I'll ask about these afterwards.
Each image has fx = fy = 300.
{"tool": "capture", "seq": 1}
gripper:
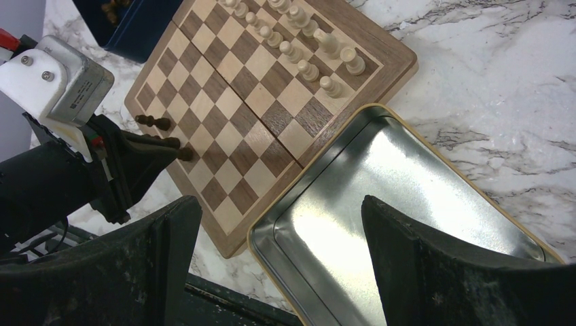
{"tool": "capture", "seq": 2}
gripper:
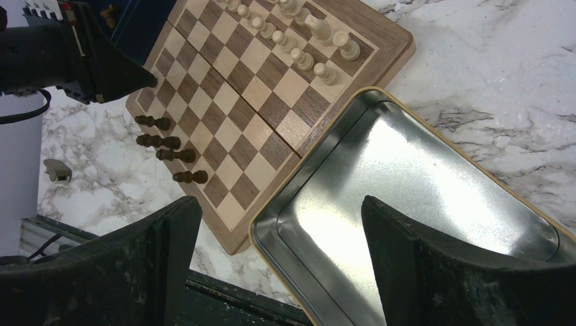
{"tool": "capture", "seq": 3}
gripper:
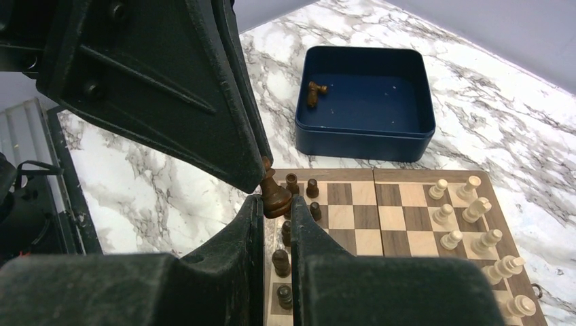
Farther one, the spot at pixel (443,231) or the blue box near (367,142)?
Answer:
The blue box near (367,142).
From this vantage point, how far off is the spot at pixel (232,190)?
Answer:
Its depth is about 16.0 inches.
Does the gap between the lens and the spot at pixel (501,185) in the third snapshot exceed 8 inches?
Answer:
Yes.
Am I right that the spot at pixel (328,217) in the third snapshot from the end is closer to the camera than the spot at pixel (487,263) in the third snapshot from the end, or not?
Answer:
No.
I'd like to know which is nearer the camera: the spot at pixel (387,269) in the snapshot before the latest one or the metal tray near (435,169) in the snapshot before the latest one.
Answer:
The spot at pixel (387,269) in the snapshot before the latest one, by the look of it.
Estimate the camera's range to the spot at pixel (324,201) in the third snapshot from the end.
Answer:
About 12.1 inches from the camera.
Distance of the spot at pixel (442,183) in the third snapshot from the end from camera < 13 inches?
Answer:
Yes.
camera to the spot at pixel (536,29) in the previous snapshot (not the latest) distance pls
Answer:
Maybe 8.7 inches.
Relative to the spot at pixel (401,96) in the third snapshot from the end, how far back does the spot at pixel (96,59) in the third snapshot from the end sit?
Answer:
The gap is 9.4 inches.
